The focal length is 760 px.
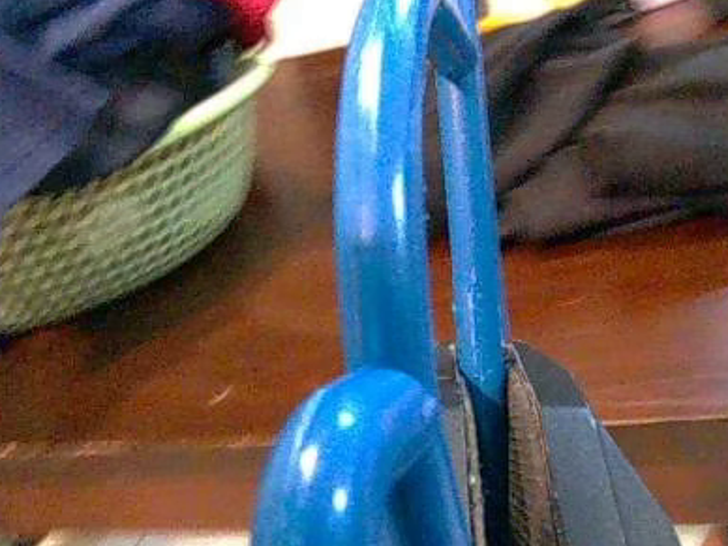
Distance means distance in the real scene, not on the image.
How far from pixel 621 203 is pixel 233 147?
207mm

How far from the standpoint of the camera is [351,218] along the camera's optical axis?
6.6 centimetres

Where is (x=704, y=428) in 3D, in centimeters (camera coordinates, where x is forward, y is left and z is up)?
(23.9, -10.8, -4.9)

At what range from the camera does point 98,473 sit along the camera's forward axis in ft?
1.065

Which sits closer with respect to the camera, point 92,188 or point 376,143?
point 376,143

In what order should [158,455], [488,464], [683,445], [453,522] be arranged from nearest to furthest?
1. [453,522]
2. [488,464]
3. [683,445]
4. [158,455]

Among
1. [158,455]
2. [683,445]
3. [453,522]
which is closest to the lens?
[453,522]

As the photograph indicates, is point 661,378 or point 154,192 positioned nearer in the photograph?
point 661,378

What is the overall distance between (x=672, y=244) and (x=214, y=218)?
0.246 m

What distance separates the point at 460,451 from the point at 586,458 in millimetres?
13

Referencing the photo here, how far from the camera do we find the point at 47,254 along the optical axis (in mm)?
369

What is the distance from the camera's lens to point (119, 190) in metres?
0.362

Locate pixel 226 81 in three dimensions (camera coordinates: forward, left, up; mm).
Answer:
(408, 74, 103)

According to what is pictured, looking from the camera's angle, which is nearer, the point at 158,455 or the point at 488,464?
the point at 488,464

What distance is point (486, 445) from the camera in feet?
0.320

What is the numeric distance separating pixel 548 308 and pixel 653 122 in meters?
0.106

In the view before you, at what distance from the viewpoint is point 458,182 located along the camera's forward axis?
109mm

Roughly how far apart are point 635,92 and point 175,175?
230 mm

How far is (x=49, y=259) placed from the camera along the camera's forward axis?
1.222 ft

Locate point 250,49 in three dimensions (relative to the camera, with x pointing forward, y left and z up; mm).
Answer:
(434, 65, 129)

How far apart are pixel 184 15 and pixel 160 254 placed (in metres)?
0.124

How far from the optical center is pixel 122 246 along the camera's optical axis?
390 mm

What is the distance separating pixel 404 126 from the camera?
0.069m
